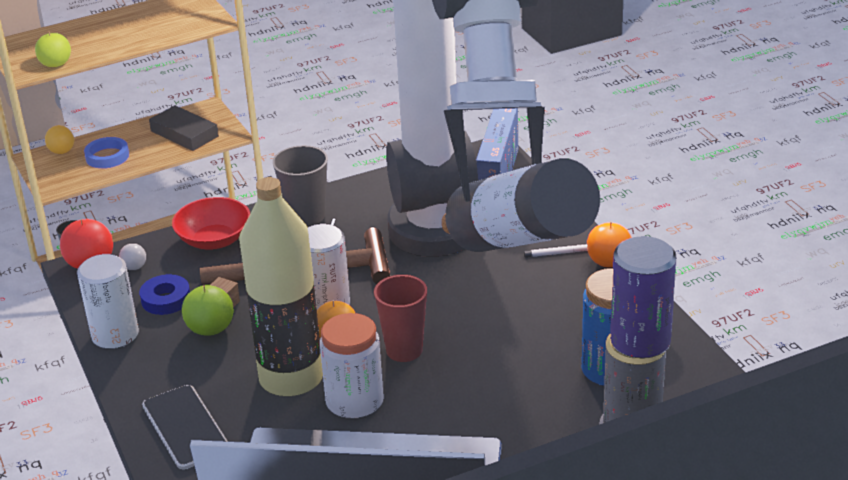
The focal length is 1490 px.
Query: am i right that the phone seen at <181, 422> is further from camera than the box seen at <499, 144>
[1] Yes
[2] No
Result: 2
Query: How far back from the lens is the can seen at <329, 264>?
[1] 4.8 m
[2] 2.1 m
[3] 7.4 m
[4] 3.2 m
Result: 2
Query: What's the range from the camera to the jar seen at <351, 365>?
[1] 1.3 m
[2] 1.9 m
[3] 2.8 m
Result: 2
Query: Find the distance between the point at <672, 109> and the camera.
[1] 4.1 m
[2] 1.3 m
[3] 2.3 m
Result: 1
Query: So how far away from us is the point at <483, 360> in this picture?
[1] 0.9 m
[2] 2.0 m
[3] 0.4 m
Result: 2
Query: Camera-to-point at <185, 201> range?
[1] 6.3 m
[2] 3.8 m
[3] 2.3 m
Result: 2
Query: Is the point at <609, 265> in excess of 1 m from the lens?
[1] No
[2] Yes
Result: 2
